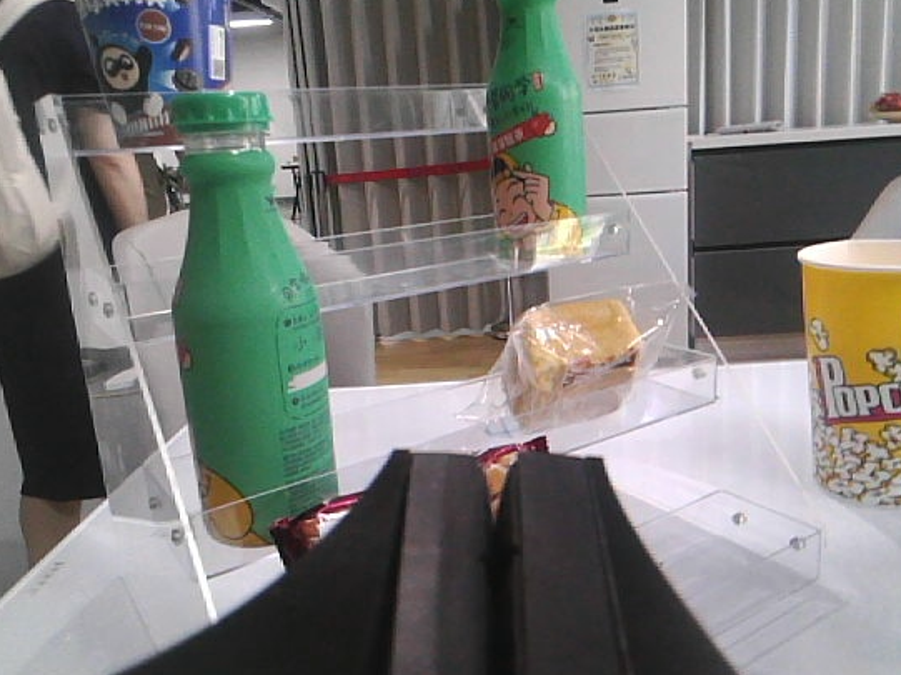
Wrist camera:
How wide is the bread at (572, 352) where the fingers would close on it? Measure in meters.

Approx. 0.079 meters.

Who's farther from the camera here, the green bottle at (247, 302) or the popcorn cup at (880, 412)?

The popcorn cup.

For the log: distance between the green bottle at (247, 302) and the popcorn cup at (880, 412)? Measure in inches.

Approx. 16.8 inches.

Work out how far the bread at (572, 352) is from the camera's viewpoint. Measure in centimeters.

Approx. 46.4 centimeters.

